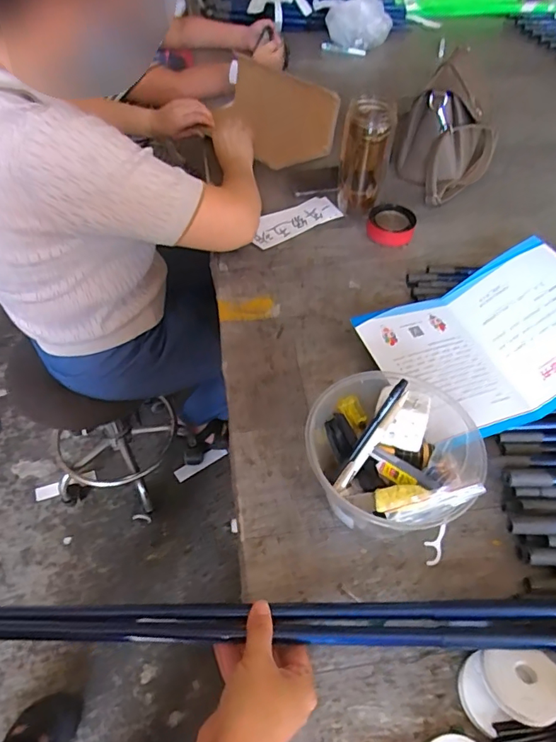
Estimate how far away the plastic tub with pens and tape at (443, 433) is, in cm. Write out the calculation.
Edge pixels: (307, 454), (486, 454)
Actual size ≈ 18.5 cm
Apparent size = 486 - 307 = 179 px
Focal length ≈ 490 px
Distance from the camera = focal length × actual size / apparent size = 490 × 18.5 / 179 = 50.6 cm
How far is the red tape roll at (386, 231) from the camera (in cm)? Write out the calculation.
Edge pixels: (366, 225), (416, 225)
Actual size ≈ 8.1 cm
Apparent size = 416 - 366 = 50 px
Distance from the camera = focal length × actual size / apparent size = 490 × 8.1 / 50 = 79.4 cm
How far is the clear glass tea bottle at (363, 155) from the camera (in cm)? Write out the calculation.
Edge pixels: (375, 98), (352, 213)
Actual size ≈ 18.9 cm
Apparent size = √((375 - 352)² + (213 - 98)²) = 117 px
Distance from the camera = focal length × actual size / apparent size = 490 × 18.9 / 117 = 79.2 cm
